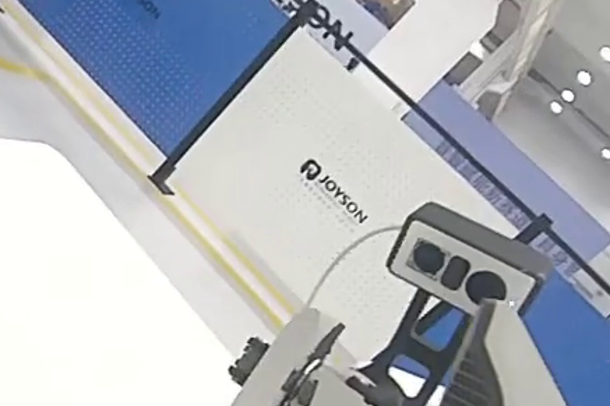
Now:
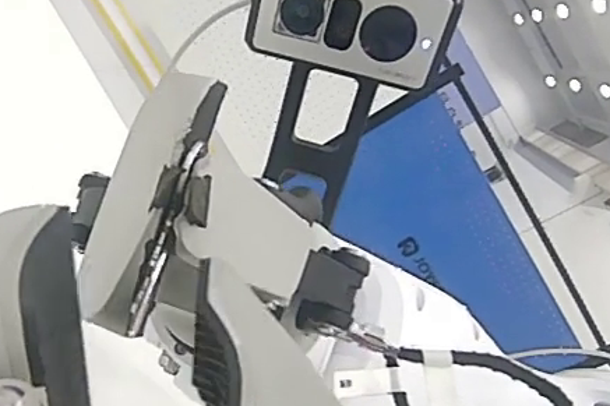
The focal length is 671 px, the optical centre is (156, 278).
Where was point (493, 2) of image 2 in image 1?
[575, 142]
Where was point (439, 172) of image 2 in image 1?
[559, 319]
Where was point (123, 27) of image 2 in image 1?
[215, 235]
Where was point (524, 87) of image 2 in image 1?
out of view
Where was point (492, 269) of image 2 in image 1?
out of view
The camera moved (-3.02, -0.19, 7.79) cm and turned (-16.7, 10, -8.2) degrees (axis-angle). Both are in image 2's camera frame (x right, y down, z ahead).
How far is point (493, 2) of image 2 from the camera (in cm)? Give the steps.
Same point in image 1: (575, 142)
Lens distortion: too large to triangulate
Estimated depth ≈ 632.2 cm
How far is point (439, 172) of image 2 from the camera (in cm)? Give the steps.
Same point in image 1: (559, 319)
Lens distortion: too large to triangulate
Estimated depth ≈ 301.7 cm
